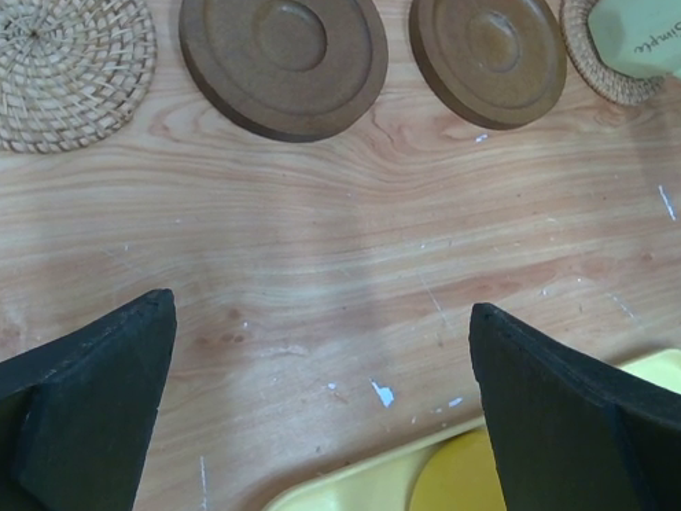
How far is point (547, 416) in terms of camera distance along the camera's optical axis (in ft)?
0.322

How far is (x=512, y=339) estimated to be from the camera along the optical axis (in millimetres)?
116

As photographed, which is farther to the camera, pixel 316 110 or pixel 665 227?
pixel 665 227

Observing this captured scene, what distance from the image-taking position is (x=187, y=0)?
248 mm

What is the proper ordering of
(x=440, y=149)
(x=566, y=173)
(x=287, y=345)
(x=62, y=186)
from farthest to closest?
(x=566, y=173) → (x=440, y=149) → (x=287, y=345) → (x=62, y=186)

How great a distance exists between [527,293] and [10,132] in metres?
0.274

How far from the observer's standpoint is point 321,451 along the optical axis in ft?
0.825

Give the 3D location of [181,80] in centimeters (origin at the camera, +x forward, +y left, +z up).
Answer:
(25.2, 7.6, 8.4)

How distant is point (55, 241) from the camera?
0.722 feet

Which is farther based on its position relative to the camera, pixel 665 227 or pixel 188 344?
pixel 665 227

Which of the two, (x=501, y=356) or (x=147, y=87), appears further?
(x=147, y=87)

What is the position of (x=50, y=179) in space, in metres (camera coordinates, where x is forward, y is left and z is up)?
(0.223, 0.124, 0.033)

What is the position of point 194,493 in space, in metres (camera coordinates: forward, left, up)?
(0.227, 0.062, -0.101)

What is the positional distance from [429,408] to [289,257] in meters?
0.106

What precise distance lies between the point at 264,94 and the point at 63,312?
5.28 inches

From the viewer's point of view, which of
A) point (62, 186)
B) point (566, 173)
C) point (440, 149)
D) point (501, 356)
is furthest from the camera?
point (566, 173)

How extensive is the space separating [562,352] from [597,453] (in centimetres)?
2.6

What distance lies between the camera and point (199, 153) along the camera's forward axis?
0.250 m

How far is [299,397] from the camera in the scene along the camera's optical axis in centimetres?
25.1

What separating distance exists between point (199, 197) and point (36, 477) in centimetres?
18.1

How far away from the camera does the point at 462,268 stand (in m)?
0.298

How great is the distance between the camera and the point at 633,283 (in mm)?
349

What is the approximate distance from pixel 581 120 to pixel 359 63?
166 millimetres
